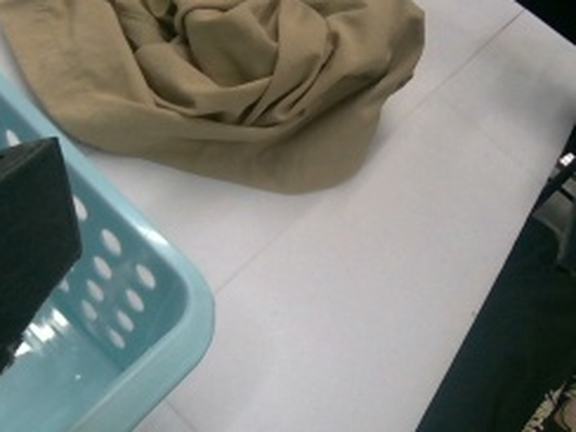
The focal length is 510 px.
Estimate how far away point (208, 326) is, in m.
0.134
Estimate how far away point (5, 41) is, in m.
0.267
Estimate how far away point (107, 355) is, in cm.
19.4
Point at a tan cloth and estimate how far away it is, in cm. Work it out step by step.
Pixel: (216, 62)
Edge pixels: (17, 57), (416, 57)
Apparent size = 416 − 17 = 399 px
Actual size ≈ 20.1 cm
Distance = focal length × actual size / apparent size = 510 × 20.1 / 399 = 25.7 cm
